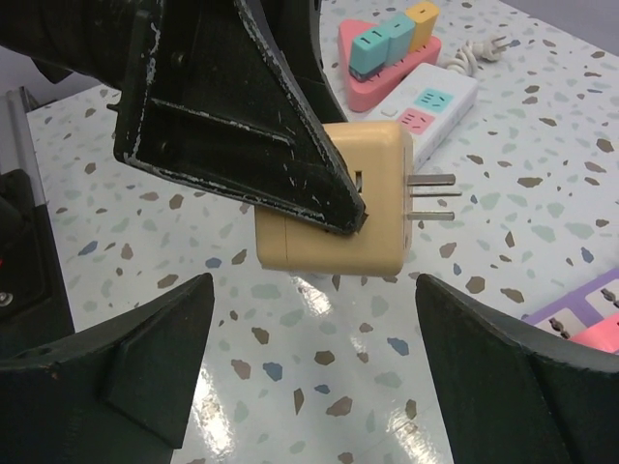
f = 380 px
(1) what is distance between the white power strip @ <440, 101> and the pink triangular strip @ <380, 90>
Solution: About 73 millimeters.
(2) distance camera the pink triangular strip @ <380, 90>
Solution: About 453 millimeters.
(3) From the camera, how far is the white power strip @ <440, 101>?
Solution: About 421 millimeters.
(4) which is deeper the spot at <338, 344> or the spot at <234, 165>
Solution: The spot at <338, 344>.
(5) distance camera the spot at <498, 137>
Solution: About 426 millimeters.
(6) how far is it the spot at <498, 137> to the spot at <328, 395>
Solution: About 334 millimeters.
